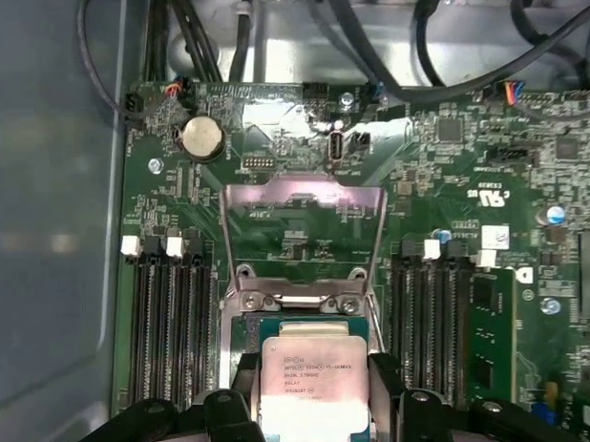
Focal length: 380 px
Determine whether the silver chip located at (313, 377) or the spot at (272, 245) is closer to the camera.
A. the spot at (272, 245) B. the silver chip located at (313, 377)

B.

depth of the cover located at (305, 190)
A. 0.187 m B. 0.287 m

A.

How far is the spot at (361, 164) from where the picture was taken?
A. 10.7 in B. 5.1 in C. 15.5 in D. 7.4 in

D.

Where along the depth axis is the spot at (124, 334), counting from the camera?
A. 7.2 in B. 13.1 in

A.

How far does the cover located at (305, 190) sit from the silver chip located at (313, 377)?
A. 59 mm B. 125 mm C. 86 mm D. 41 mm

C.

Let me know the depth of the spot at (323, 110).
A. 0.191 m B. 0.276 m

A.

